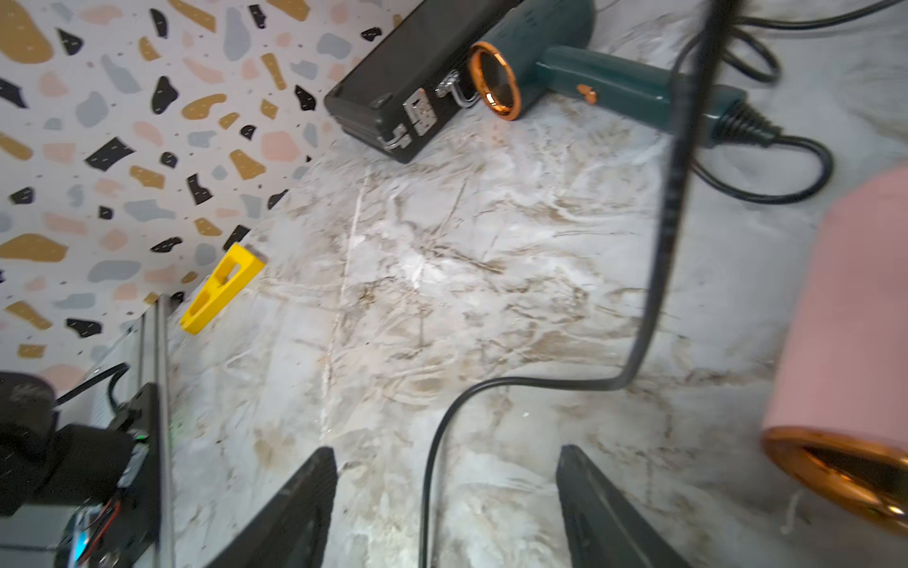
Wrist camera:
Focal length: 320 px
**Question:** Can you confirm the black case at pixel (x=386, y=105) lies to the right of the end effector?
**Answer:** No.

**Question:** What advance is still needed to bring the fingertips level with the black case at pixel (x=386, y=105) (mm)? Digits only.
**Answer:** 337

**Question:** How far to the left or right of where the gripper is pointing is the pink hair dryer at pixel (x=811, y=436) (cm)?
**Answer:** 11.3 right

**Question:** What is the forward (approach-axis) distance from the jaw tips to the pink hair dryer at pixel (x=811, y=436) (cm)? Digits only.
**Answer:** 0.7

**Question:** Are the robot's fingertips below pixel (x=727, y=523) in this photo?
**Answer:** No.

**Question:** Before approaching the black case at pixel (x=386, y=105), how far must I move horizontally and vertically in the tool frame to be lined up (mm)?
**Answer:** 72 left; 94 up

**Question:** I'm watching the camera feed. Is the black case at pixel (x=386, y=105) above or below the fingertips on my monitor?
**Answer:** Above.

